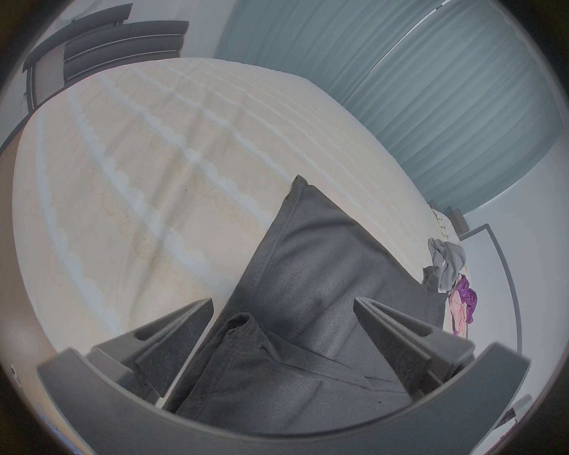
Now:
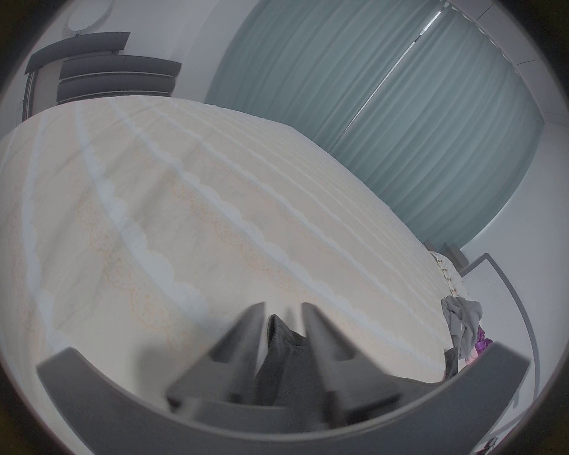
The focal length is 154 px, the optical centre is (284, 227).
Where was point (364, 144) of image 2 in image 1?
[377, 99]
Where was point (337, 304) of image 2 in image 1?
[331, 181]
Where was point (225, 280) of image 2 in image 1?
[278, 154]
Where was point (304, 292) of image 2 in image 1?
[313, 169]
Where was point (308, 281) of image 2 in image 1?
[316, 166]
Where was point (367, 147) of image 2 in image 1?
[381, 102]
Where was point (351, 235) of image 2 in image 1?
[347, 159]
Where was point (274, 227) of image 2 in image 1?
[297, 141]
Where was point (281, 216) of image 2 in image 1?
[301, 137]
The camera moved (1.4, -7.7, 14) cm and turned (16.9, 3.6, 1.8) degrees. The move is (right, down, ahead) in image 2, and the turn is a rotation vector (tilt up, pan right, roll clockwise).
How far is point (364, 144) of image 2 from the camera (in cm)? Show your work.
In image 1: (377, 99)
Lens distortion: too large to triangulate
Estimated depth ≈ 109.9 cm
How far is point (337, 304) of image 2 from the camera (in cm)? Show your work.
In image 1: (331, 181)
Lens distortion: too large to triangulate
Estimated depth ≈ 13.1 cm
